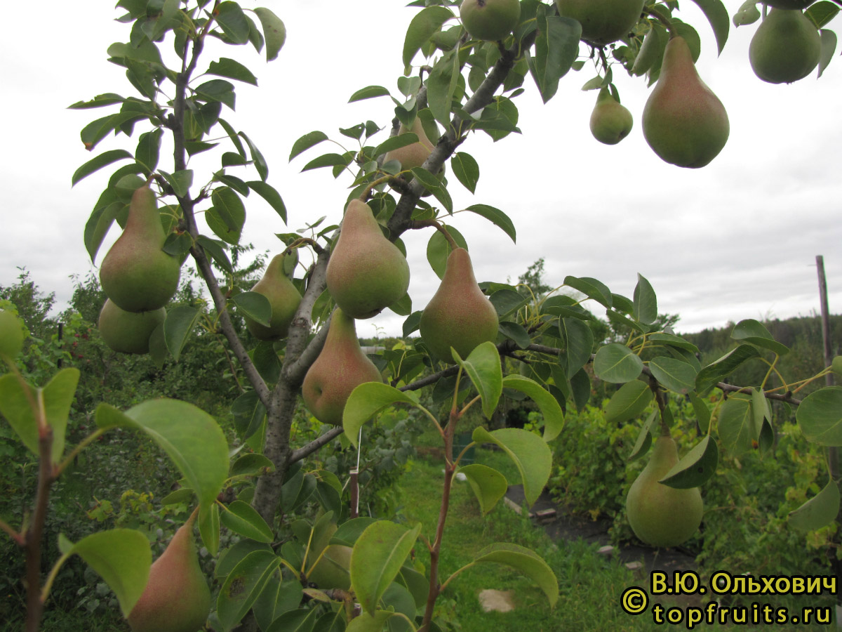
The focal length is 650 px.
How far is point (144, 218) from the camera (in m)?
0.631
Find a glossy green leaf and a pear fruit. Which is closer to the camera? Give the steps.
Glossy green leaf: at (379, 560), depth ≈ 39.9 cm
Pear fruit: at (683, 112), depth ≈ 56.4 cm
Depths: 39.9 < 56.4
Closer: glossy green leaf
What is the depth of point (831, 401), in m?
0.512
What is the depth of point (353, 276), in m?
0.524
